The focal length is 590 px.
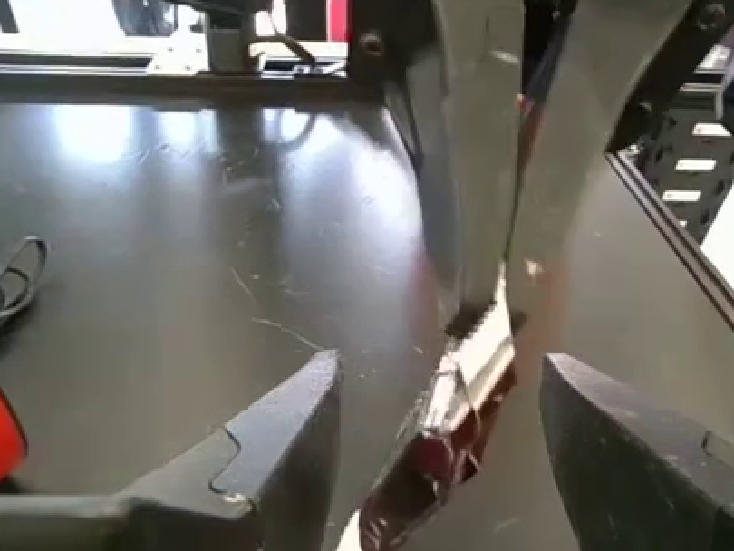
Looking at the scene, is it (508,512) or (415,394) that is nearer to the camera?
(508,512)

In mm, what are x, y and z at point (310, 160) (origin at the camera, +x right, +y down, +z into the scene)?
(-48, -99, 507)

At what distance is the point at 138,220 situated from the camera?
428 mm

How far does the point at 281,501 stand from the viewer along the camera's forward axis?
0.067 metres

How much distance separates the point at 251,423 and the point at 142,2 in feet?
10.245

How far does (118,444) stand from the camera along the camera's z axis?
0.927 feet

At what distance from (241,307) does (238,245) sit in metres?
0.064

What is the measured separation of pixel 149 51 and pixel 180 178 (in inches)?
9.83

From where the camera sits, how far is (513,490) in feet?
0.896

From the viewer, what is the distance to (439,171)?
0.100m

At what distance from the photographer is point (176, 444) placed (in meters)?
0.284

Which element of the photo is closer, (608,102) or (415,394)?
(608,102)

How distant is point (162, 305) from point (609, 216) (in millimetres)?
339

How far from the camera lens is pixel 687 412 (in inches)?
12.34

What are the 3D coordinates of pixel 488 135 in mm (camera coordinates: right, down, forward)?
(19, -22, 93)

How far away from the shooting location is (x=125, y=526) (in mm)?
36

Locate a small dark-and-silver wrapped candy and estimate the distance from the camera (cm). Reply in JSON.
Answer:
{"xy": [441, 435], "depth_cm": 8.8}

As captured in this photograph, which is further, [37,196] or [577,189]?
[37,196]
